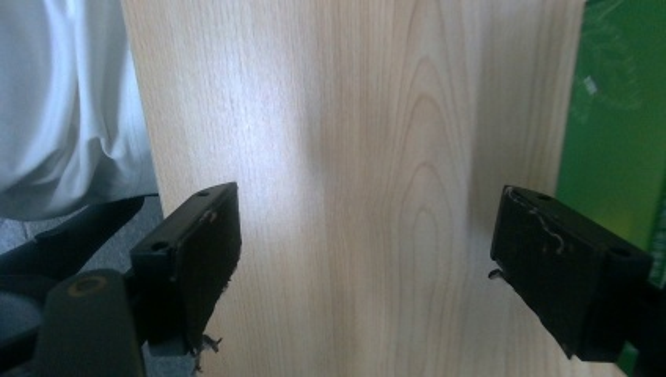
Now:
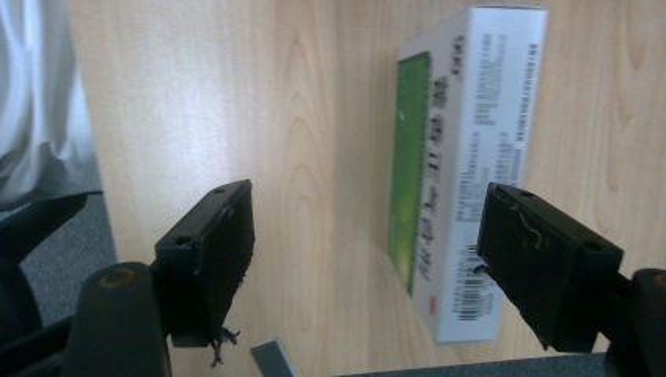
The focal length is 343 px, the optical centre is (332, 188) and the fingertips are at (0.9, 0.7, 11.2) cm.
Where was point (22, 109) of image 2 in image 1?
[67, 98]
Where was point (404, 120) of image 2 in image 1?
[595, 91]
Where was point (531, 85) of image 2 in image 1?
out of view
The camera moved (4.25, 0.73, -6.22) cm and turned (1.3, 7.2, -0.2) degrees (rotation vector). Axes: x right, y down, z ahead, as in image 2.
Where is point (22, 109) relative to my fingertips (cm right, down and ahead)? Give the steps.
In image 1: (67, 98)
Lens distortion: small
Corrected for the turn = (67, 98) rotated by (-1.3, -7.2, 0.2) degrees = (-7, 95)
Shift in x = -7 - 22 = -29 px
Pixels from centre = -7 - 332 = -339 px
Depth = (focal length * move right - pixels from centre * move ahead) / shift = (343 * 4.25 - (-339) * (-6.22)) / (-29) = (1457.75 - 2108.58) / (-29) = -650.83 / (-29) = 22.4 cm
Right of the camera: about -20.4 cm
Down from the camera: about -5.2 cm
Offset = (right, down, depth) - fingertips = (-20.4, -5.2, 22.4) - (0.9, 0.7, 11.2) = (-21.3, -5.9, 11.2) cm
Is that point where the fingertips would close? no
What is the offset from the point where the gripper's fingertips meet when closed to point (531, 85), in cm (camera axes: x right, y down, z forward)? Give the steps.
In image 1: out of view, so can't triangulate
Depth by eye: about 12.9 cm
Right of the camera = (x - centre x) * depth / focal length = (531 - 332) * 12.9 / 343 = 7.5 cm
Down from the camera = (y - centre y) * depth / focal length = (85 - 188) * 12.9 / 343 = -3.9 cm
Offset = (right, down, depth) - fingertips = (7.5, -3.9, 12.9) - (0.9, 0.7, 11.2) = (6.6, -4.6, 1.7) cm
Is that point where the fingertips would close? no
